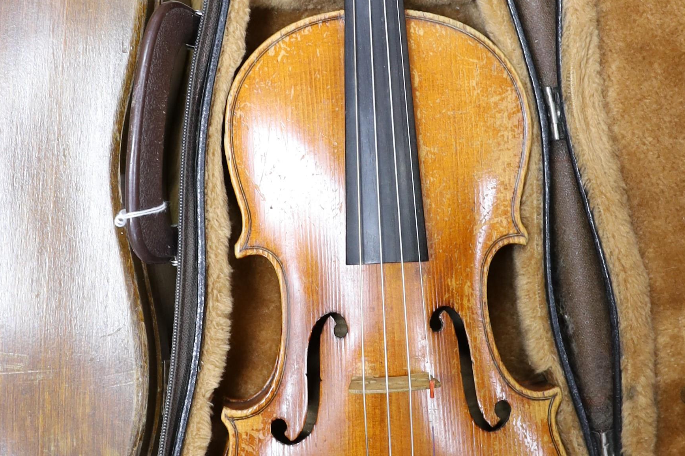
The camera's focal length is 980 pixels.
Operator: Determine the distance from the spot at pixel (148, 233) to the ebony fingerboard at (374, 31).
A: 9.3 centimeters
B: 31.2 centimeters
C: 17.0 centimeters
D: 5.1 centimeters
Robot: C
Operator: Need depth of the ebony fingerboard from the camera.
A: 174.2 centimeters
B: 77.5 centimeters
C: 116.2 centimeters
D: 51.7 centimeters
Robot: D
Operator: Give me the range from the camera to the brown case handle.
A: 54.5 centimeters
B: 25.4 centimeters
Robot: A
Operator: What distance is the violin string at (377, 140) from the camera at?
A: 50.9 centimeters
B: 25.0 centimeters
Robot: A
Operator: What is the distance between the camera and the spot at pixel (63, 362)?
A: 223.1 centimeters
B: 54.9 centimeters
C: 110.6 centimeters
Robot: B
